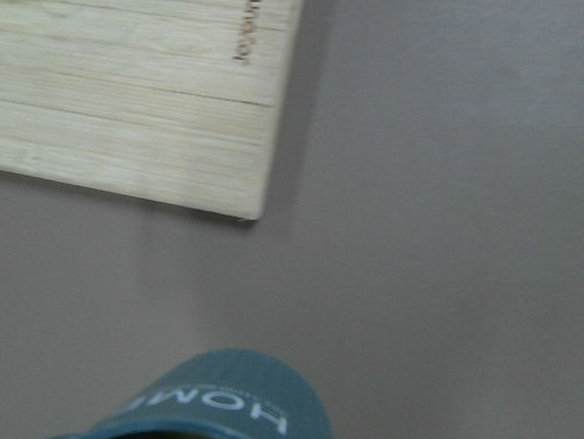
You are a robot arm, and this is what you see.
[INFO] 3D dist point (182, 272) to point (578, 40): 10.2 inches.
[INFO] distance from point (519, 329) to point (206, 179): 7.4 inches.
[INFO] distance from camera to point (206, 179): 11.7 inches.
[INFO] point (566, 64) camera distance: 11.3 inches.
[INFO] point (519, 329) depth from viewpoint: 10.8 inches.
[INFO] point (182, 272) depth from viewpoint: 12.3 inches.
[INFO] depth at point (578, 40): 11.3 inches.
